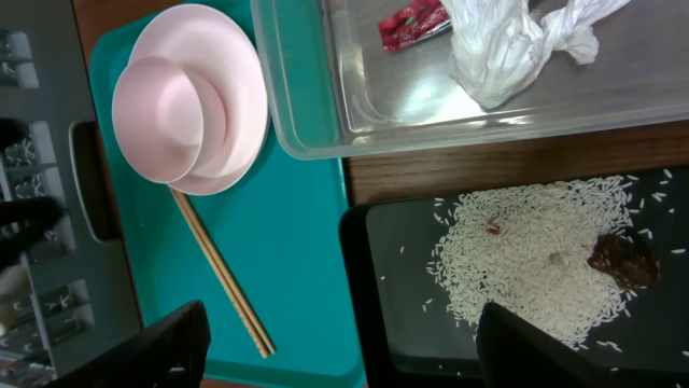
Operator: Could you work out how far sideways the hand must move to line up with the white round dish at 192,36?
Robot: left 0.156 m
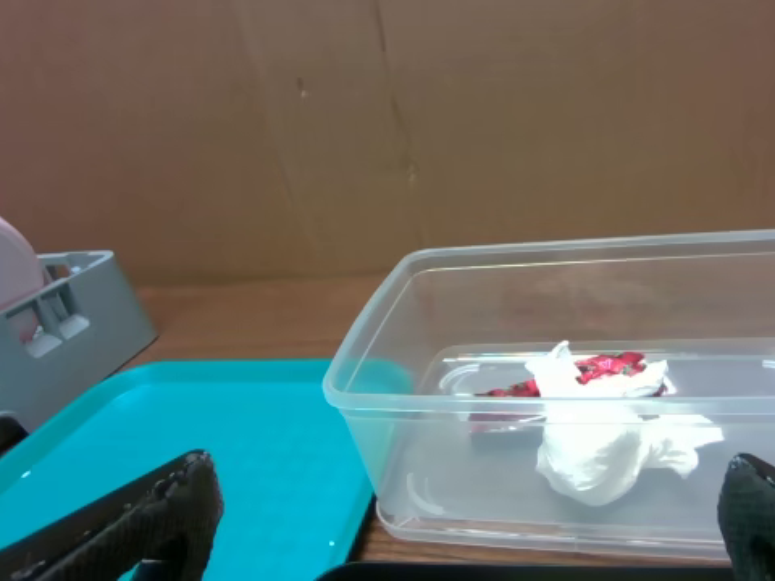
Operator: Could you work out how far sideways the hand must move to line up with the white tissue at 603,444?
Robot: right 0.071 m
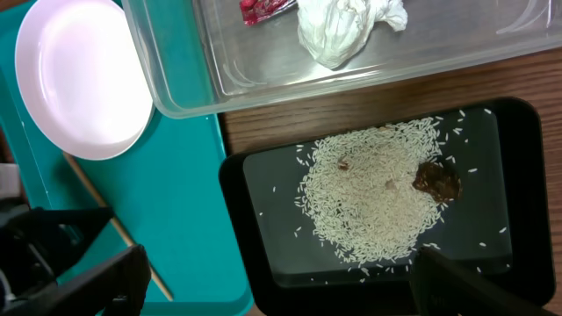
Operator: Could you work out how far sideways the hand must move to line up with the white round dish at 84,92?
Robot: left 0.237 m
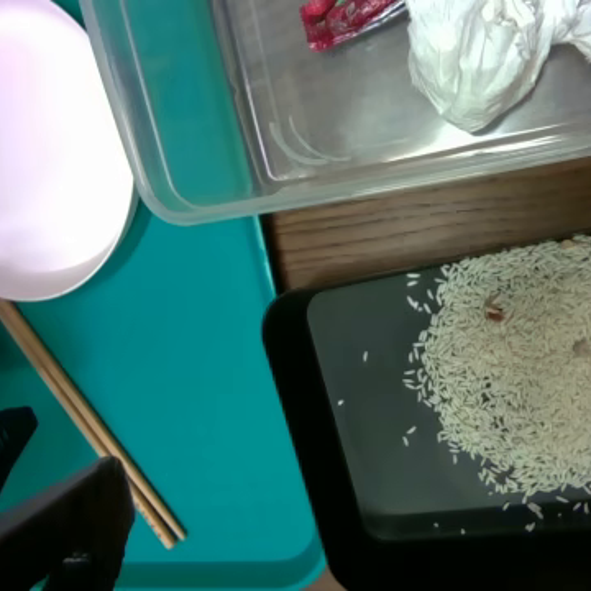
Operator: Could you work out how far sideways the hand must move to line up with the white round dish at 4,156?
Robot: left 0.240 m
